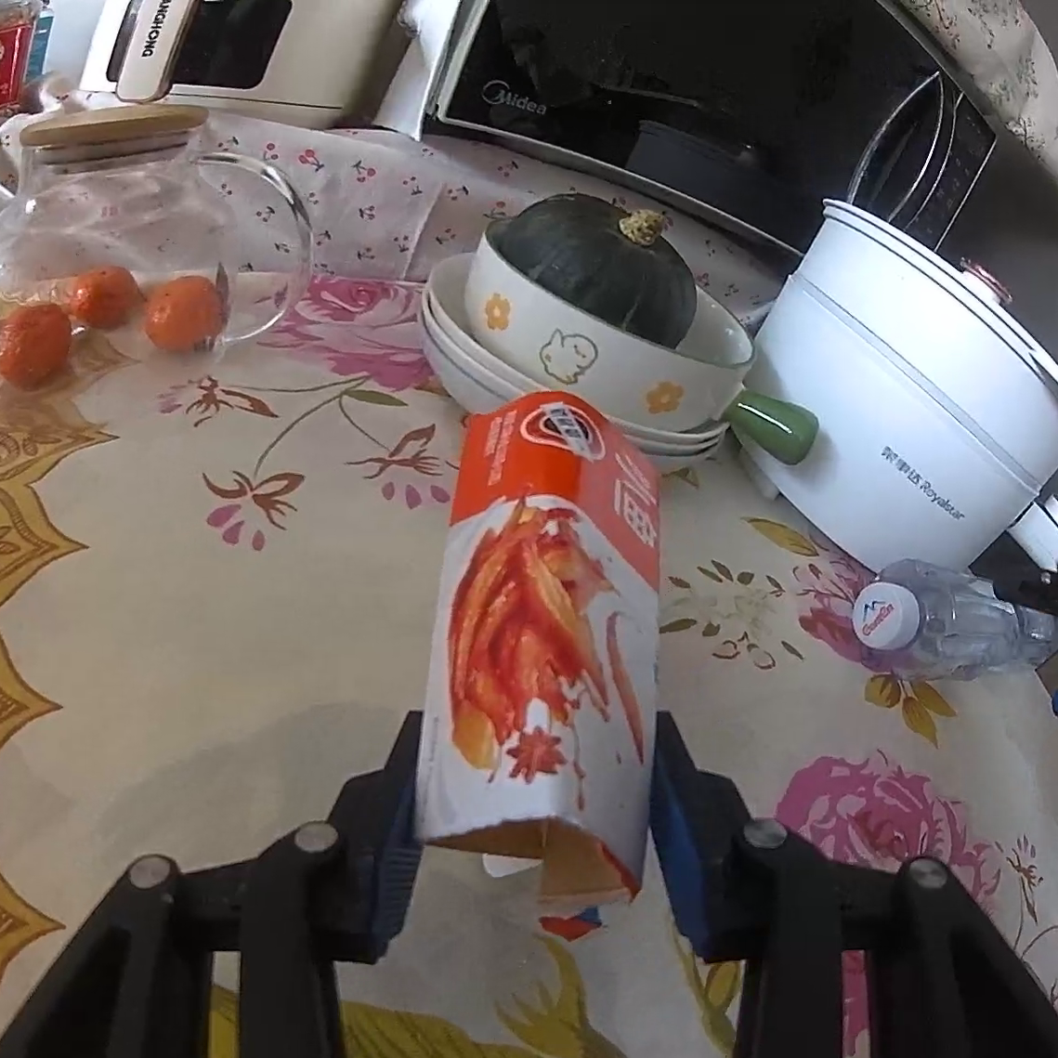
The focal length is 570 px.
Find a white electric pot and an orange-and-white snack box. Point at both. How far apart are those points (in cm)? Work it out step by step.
White electric pot: pixel (946, 412), depth ≈ 22.4 cm
Orange-and-white snack box: pixel (539, 714), depth ≈ 8.3 cm
Gap in the image plane ≈ 23.1 cm
Depth gap = 22.4 - 8.3 = 14.1 cm
Straight-line distance = √(gap in the image plane² + depth gap²) = √(23.1² + 14.1²) = 27.1 cm
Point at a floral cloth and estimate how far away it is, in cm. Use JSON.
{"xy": [131, 614], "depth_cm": 14.0}
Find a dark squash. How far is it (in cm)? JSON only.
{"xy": [606, 257], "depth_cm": 20.8}
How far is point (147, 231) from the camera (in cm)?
24.2
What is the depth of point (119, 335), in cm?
21.3
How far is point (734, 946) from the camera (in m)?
0.060
